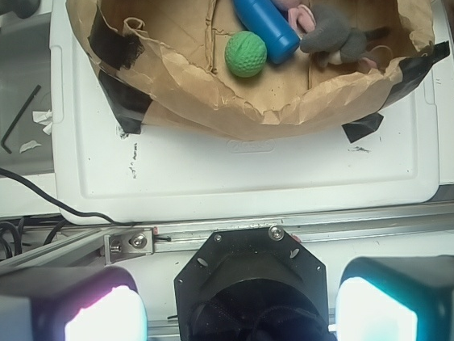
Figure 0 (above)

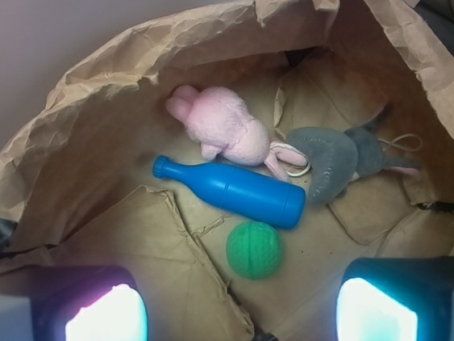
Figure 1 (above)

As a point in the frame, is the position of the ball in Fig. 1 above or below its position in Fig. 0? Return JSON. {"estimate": "below"}
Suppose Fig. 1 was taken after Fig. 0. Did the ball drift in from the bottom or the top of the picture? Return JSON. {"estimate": "the top"}
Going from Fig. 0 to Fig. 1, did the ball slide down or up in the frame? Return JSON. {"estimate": "down"}
